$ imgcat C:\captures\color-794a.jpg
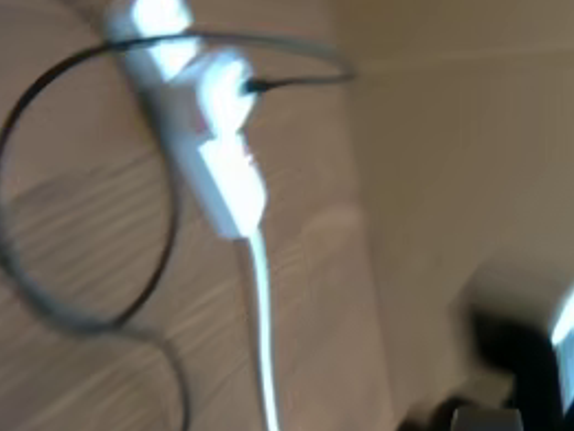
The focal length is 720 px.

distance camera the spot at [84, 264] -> 47 cm
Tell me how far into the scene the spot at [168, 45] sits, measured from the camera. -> 54 cm
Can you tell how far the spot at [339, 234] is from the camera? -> 93 cm
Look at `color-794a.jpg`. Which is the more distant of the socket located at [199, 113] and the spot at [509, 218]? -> the spot at [509, 218]
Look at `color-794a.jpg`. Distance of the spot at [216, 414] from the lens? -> 59 cm
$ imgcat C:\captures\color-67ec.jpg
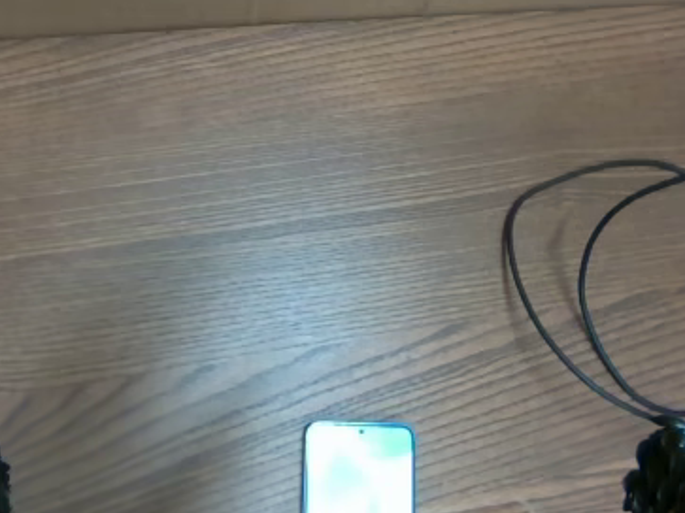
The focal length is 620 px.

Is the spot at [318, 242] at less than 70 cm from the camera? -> yes
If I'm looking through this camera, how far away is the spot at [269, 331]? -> 43 cm
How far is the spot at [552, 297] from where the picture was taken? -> 49 cm
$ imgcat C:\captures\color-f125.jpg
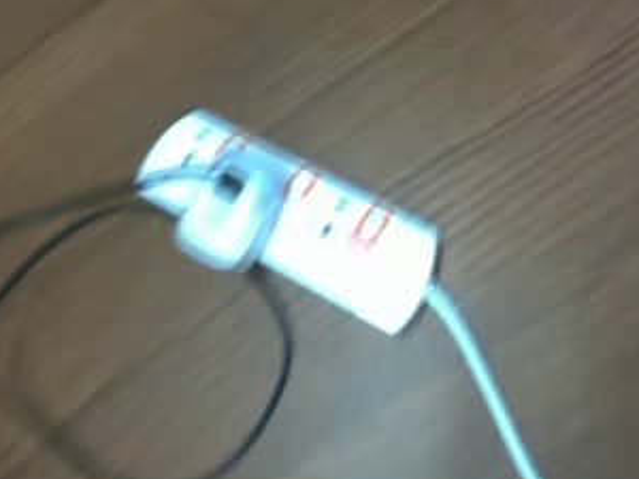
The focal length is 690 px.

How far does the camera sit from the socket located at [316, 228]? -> 43 cm
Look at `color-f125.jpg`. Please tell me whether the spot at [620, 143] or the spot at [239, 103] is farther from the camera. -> the spot at [239, 103]
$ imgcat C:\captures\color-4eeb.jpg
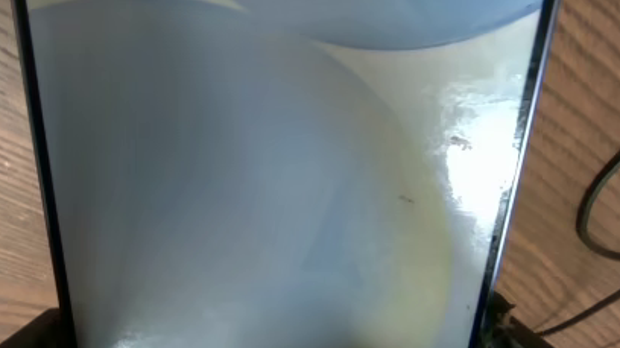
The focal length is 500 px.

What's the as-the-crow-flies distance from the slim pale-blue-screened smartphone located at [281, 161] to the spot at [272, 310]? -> 3 cm
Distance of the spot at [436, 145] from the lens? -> 8 cm
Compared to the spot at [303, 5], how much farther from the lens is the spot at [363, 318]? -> 2 cm
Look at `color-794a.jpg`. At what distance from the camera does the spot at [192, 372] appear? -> 57 cm
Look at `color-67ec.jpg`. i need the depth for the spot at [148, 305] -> 41 cm
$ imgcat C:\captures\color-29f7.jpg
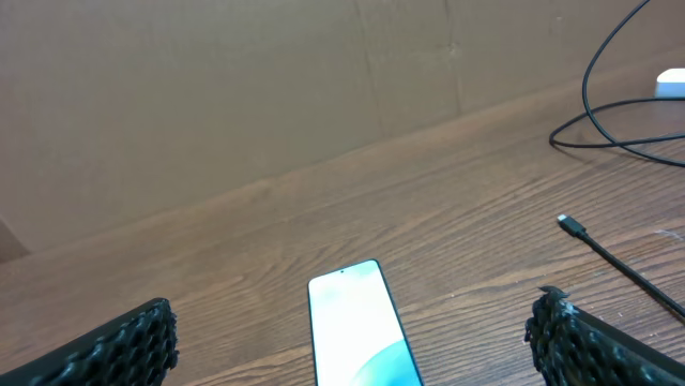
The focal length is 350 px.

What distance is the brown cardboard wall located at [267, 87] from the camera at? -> 56 cm
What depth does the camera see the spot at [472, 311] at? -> 28 cm
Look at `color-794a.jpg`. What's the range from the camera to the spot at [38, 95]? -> 45 cm
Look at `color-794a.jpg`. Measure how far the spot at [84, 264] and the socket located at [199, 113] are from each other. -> 14 cm
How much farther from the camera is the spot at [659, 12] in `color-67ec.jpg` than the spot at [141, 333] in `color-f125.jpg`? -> 11 cm
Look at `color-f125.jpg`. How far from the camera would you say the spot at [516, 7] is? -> 46 cm
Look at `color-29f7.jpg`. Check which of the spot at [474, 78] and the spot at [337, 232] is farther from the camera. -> the spot at [474, 78]
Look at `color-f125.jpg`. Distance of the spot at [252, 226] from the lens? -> 42 cm
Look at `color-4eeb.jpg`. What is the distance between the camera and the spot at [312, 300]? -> 9 cm
